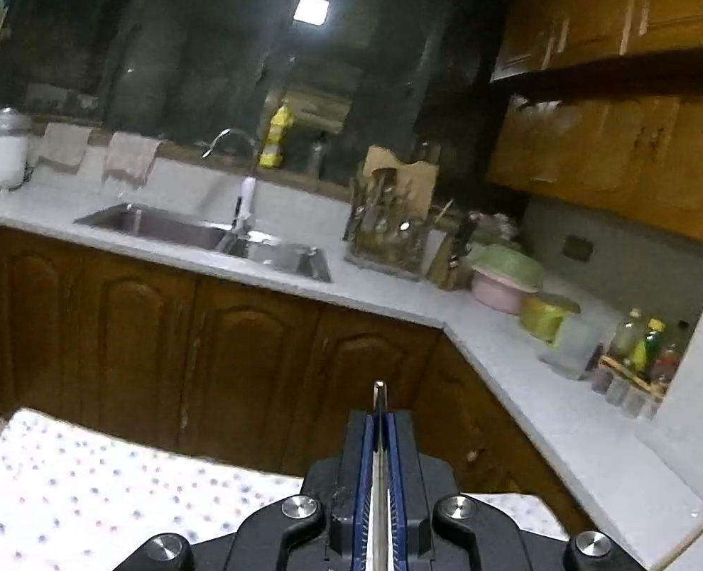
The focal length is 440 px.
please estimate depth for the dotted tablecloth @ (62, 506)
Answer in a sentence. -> I'd estimate 1.1 feet.
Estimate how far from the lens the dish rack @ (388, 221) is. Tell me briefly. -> Estimated at 5.0 feet.
